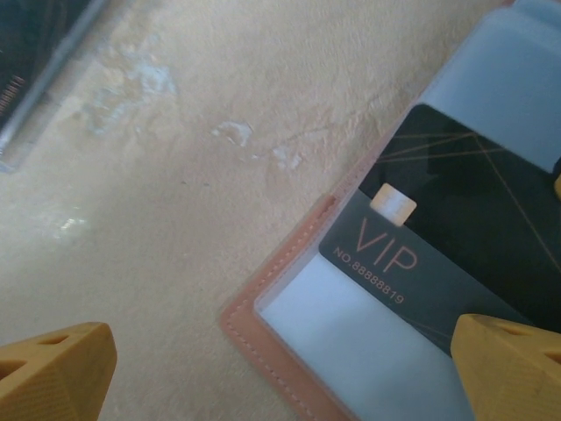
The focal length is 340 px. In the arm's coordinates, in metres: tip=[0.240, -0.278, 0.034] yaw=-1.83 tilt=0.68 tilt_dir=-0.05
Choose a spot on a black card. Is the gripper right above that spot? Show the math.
Black card: at (476, 249)
Spot straight below the gripper: (287, 326)
Error right in the image ~ 0.057 m
Error up in the image ~ 0.023 m
Image right, in the arm's axes = (cos(yaw), sin(yaw)) = (cos(-1.83), sin(-1.83)) = (-0.256, -0.967)
Image up, in the arm's axes = (-sin(yaw), cos(yaw)) = (0.967, -0.256)
Move = error right * image right + error up * image up = 0.057 * (-0.256, -0.967) + 0.023 * (0.967, -0.256) = (0.008, -0.061) m
Goal = tip + move = (0.240, -0.278) + (0.008, -0.061) = (0.248, -0.339) m
Distance to move = sqrt(0.008**2 + (-0.061)**2) = 0.062 m
Lined up (within 0.02 m)? 0.062 >= 0.02, so no
